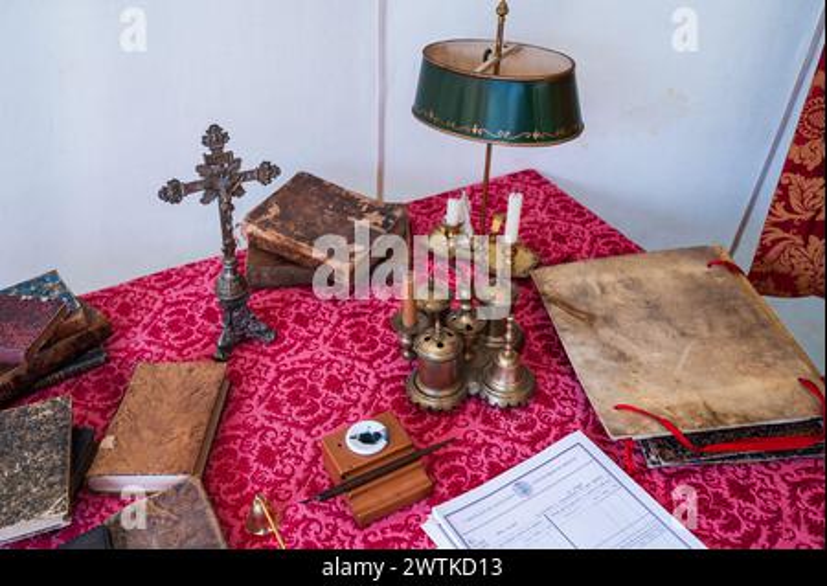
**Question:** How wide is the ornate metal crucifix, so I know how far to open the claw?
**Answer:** 13.8 cm

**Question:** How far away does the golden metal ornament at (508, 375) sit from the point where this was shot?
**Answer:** 116.5 cm

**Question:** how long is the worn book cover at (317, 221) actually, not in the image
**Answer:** 22.2 cm

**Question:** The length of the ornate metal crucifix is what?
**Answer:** 25.4 cm

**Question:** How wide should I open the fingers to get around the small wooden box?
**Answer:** 10.4 cm

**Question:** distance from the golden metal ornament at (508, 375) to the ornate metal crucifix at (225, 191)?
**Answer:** 39.1 cm

